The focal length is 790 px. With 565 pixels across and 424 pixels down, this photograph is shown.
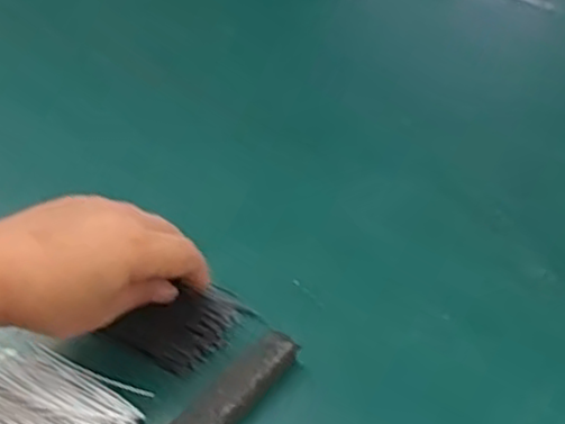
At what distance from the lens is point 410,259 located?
0.529m

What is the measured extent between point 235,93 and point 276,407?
14.68 inches

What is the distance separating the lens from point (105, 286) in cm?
41.3

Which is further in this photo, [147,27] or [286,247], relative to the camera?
[147,27]

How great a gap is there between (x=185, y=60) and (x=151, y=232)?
14.34 inches

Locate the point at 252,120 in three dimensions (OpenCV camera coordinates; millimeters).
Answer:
(-28, -81, 722)

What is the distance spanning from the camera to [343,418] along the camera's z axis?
0.439m

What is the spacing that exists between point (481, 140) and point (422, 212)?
0.391 feet

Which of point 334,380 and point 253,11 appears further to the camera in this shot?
point 253,11

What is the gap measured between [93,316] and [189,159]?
0.275 metres

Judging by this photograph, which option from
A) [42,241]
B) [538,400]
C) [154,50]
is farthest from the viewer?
[154,50]

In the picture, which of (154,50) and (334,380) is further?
(154,50)

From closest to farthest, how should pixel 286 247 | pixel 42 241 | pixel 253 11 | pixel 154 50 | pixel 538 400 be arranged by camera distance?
1. pixel 42 241
2. pixel 538 400
3. pixel 286 247
4. pixel 154 50
5. pixel 253 11

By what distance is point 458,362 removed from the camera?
18.46 inches

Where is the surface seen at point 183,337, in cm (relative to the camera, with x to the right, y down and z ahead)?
(-5.9, 7.5, 46.5)

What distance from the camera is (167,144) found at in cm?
68.6

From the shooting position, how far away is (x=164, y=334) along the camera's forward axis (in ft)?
1.511

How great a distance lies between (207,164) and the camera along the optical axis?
0.664 metres

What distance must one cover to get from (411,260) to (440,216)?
0.052 metres

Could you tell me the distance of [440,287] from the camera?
0.511 m

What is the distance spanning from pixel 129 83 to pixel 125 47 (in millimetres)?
46

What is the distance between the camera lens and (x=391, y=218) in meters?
0.561

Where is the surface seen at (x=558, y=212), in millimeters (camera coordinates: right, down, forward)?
(195, 1, 574)
